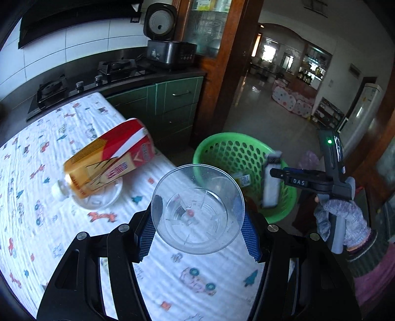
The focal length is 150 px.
What's the camera's distance to the open rice cooker seen at (170, 52), in m? Number only. 0.717
Nearer to camera: the tilted drink bottle seen at (106, 161), or pixel (265, 124)? tilted drink bottle seen at (106, 161)
farther from camera: the box seen at (272, 182) or pixel (132, 152)? box seen at (272, 182)
So how far away from us is the gas stove seen at (115, 66) in this picture, in m? Number only. 0.671
What's the range from the camera to pixel (292, 109), in m? Number only. 3.023
